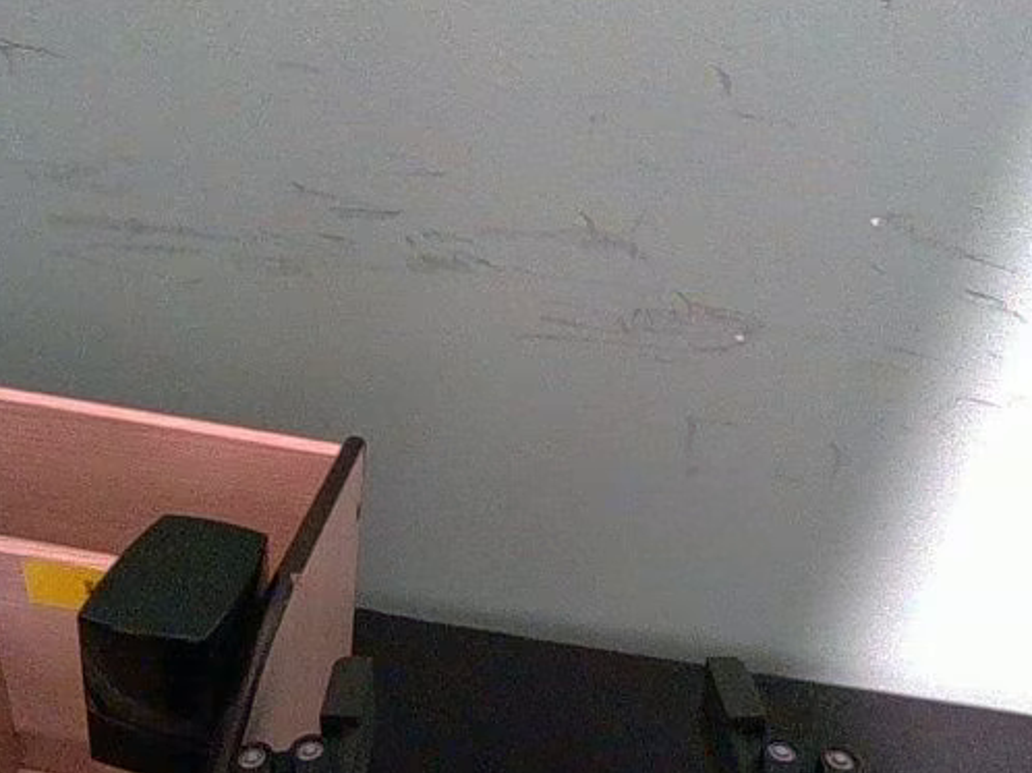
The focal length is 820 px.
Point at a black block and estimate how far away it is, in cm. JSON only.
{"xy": [170, 641], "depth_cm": 15.3}
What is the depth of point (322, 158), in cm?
29.8
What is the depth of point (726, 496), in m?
0.354
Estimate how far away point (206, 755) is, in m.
0.168
